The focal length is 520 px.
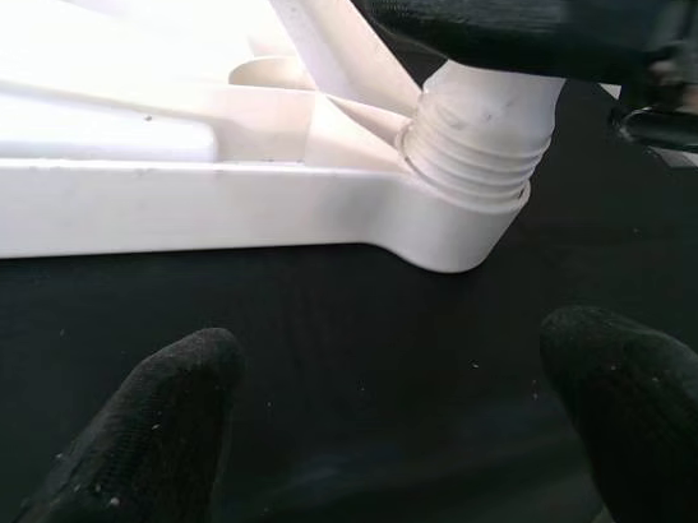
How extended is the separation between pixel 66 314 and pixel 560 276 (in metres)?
0.204

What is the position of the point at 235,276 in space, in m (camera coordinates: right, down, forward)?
(-0.041, 0.006, 0.195)

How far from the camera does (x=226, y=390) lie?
8.8 centimetres

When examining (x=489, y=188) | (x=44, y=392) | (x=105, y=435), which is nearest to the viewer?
(x=105, y=435)

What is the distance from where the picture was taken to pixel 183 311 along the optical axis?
17.8 cm

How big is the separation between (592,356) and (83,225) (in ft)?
0.504

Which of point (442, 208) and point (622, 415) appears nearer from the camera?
point (622, 415)

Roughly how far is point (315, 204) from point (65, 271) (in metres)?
0.087

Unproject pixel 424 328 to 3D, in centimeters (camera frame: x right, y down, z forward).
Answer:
(3.0, 2.6, 20.2)

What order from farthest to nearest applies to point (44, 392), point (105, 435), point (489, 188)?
point (489, 188)
point (44, 392)
point (105, 435)

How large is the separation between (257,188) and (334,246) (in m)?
0.048

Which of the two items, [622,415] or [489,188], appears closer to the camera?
[622,415]

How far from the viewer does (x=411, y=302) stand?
8.24 inches

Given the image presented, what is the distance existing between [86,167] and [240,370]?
9.5 cm

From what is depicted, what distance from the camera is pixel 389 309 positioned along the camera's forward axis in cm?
20.4

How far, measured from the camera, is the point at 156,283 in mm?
182

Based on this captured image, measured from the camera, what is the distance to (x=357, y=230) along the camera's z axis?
0.215m

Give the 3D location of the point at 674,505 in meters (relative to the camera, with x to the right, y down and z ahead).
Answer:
(0.039, 0.030, 0.062)

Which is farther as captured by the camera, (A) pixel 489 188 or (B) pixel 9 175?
(A) pixel 489 188

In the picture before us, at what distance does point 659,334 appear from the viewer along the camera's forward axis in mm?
77

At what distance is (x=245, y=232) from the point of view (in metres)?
0.196

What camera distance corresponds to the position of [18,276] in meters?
0.171
